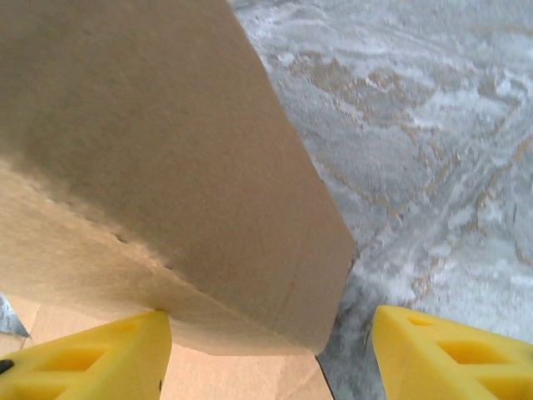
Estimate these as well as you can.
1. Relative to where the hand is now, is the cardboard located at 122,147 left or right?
left
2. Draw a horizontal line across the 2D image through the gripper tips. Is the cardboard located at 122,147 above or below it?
above
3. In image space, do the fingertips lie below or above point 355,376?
above
